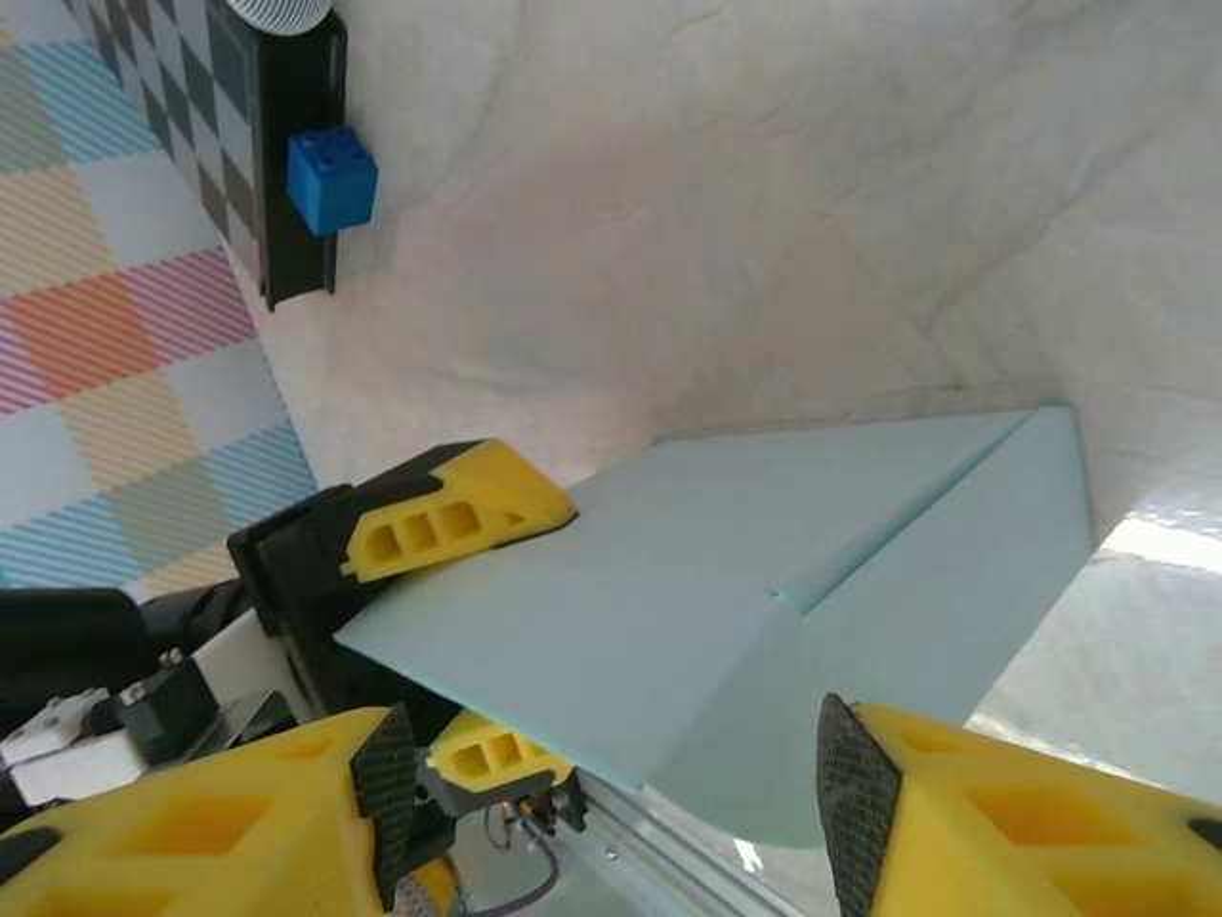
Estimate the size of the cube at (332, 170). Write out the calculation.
True span ≈ 5.1 cm
Edges: (332, 128), (332, 234)
Apparent span = 234 - 128 = 106 px
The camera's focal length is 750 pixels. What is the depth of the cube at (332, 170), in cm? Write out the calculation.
Depth = focal length × true span / apparent span = 750 × 5.1 / 106 = 36.1 cm
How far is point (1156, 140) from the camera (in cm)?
14.4
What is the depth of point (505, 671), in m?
0.137
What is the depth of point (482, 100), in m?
0.294
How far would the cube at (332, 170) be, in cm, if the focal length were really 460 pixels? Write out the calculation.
Depth = focal length × true span / apparent span = 460 × 5.1 / 106 = 22.1 cm
